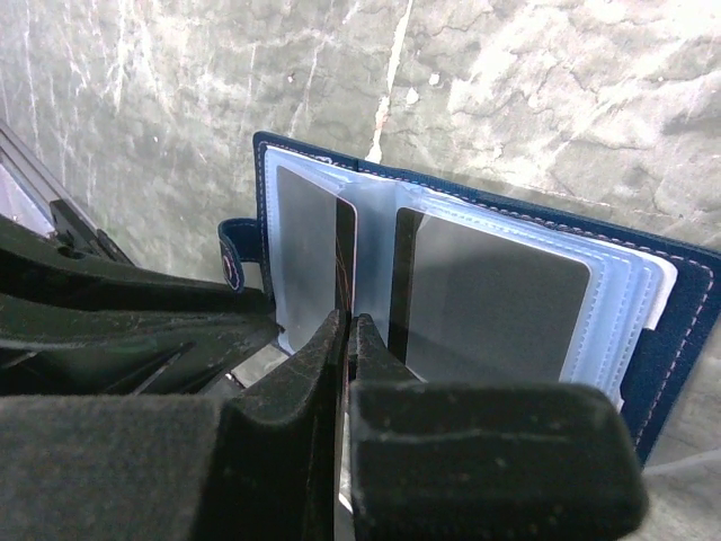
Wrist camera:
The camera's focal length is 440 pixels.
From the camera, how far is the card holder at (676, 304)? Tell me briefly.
9 centimeters from the camera.
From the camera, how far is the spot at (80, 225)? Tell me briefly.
38 centimeters from the camera.
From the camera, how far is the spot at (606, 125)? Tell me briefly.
10 centimeters from the camera.
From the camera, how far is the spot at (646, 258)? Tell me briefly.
9 centimeters from the camera.
